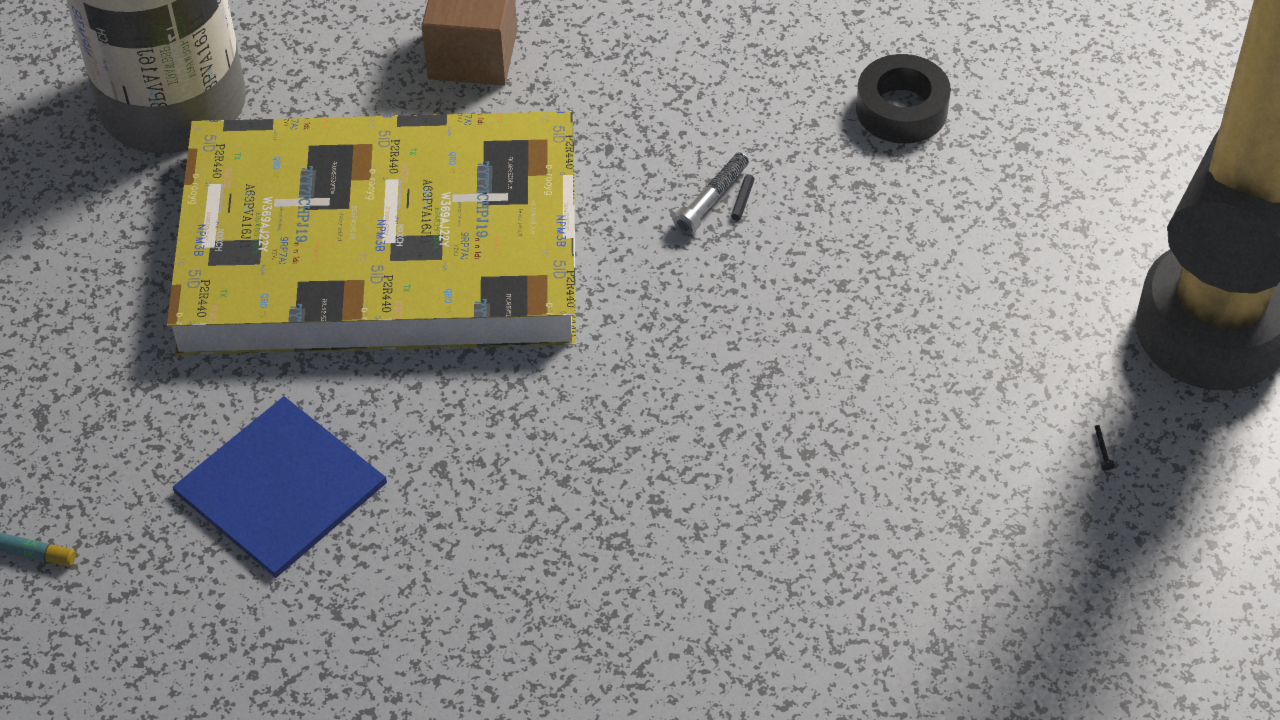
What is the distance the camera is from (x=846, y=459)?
1251 millimetres

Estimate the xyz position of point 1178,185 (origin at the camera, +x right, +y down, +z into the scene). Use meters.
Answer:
(0.310, -0.100, 1.364)

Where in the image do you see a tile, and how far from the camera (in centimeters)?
(279, 486), 123.9 centimeters

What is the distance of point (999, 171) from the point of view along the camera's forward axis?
54.02 inches

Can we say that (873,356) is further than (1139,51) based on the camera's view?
No

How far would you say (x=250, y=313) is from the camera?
50.45 inches

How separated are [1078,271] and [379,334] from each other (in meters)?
0.39

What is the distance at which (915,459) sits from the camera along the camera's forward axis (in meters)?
1.25

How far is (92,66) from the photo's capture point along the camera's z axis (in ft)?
4.43

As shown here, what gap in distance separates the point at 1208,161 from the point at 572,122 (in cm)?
36.6

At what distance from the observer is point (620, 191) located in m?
1.37

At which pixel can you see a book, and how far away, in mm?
(376, 234), 1314 mm

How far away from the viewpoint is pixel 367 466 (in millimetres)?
1245

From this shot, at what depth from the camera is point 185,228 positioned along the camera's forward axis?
1.32 m

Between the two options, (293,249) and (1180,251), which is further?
(293,249)

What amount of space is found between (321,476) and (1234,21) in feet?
2.05

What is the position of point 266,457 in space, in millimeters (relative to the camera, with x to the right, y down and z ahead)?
(-197, 51, 1250)

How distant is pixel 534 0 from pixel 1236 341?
1.585 ft
